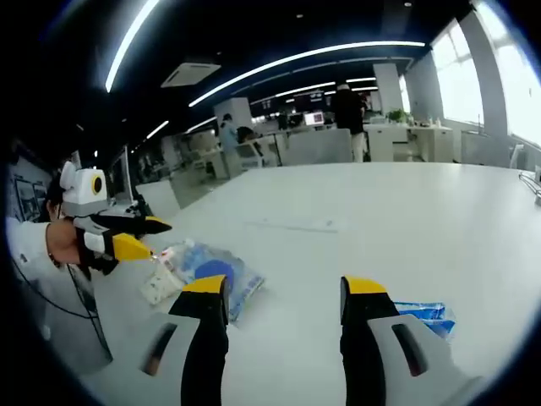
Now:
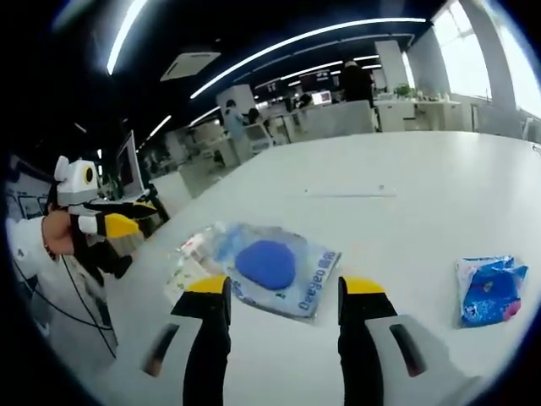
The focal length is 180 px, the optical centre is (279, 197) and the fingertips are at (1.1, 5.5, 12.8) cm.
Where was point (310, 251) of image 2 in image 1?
[245, 273]
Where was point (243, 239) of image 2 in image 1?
[203, 257]
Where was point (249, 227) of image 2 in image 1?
[208, 248]
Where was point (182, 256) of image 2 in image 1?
[157, 264]
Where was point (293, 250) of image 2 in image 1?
[235, 271]
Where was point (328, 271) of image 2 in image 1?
[252, 291]
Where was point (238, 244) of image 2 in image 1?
[199, 260]
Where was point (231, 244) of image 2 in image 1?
[193, 260]
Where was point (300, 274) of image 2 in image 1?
[235, 289]
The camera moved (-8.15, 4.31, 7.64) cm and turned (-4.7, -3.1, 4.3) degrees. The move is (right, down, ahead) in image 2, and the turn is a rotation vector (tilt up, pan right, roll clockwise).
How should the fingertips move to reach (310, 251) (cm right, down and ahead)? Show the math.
Match in image 1: (245, 273)
Lens distortion: too large to triangulate
Depth ≈ 24.7 cm
Right of the camera ≈ 4.4 cm
Down from the camera ≈ 7.8 cm
From the fingertips = (right, down, depth) − fingertips = (4.4, 7.8, 24.7) − (1.1, 5.5, 12.8) = (3.3, 2.3, 11.9) cm
Would closing now pinch that exact spot? no
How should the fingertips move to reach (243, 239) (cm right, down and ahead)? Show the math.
Match in image 1: (203, 257)
Lens distortion: too large to triangulate
Depth ≈ 31.5 cm
Right of the camera ≈ -6.6 cm
Down from the camera ≈ 7.8 cm
From the fingertips = (right, down, depth) − fingertips = (-6.6, 7.8, 31.5) − (1.1, 5.5, 12.8) = (-7.7, 2.3, 18.7) cm
Would closing now pinch that exact spot? no
